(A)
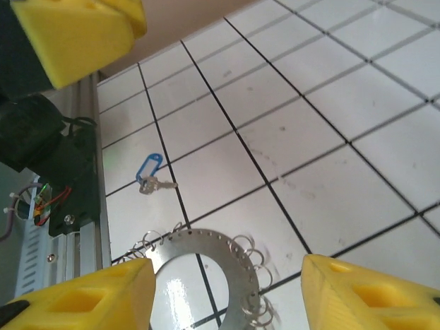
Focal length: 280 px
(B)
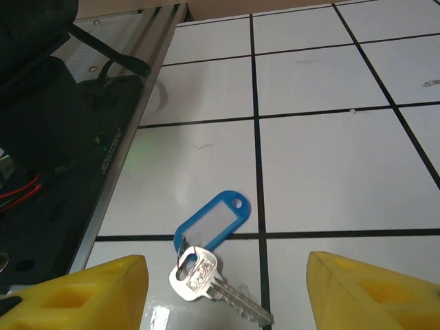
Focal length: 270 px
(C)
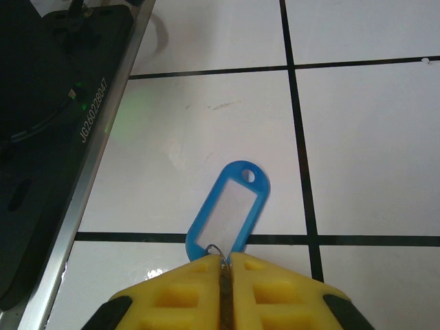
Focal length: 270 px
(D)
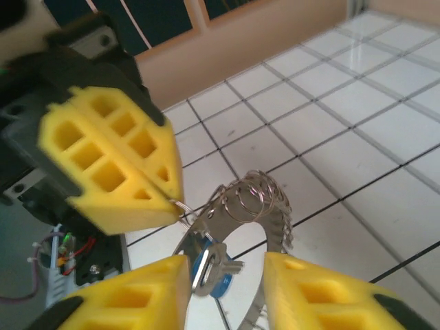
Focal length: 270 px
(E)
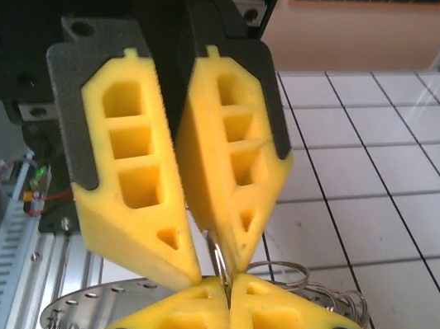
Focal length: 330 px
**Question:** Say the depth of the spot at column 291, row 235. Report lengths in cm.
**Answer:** 42.2 centimeters.

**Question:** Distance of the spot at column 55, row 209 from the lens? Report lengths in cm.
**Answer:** 41.4 centimeters.

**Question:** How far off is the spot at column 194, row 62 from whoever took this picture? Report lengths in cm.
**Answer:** 10.0 centimeters.

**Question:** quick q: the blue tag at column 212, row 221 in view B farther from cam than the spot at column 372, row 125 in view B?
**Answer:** No.

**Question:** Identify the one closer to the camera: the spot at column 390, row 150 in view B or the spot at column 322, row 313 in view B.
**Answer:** The spot at column 322, row 313 in view B.

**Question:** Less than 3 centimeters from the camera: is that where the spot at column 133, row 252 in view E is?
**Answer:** No.

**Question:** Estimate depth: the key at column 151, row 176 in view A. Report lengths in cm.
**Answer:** 37.4 centimeters.

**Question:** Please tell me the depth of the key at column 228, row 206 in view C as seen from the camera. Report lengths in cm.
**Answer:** 11.5 centimeters.

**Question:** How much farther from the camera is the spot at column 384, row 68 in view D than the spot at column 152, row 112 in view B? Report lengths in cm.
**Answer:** 27.0 centimeters.

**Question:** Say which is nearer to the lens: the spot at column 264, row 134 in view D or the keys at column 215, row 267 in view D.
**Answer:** The keys at column 215, row 267 in view D.

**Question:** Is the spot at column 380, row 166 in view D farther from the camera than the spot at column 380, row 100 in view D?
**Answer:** No.

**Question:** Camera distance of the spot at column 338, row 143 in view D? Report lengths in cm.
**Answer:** 42.3 centimeters.

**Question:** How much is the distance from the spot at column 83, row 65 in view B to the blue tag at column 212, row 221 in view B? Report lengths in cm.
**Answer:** 27.0 centimeters.

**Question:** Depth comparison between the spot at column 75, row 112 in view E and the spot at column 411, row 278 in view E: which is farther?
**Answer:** The spot at column 411, row 278 in view E.

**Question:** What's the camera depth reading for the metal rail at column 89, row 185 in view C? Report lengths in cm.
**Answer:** 12.9 centimeters.

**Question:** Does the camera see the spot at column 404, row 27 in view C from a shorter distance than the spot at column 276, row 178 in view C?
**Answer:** No.

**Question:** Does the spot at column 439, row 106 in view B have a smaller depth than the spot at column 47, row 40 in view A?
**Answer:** No.

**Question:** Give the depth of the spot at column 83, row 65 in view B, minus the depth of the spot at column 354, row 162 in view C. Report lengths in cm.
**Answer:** 19.7 centimeters.

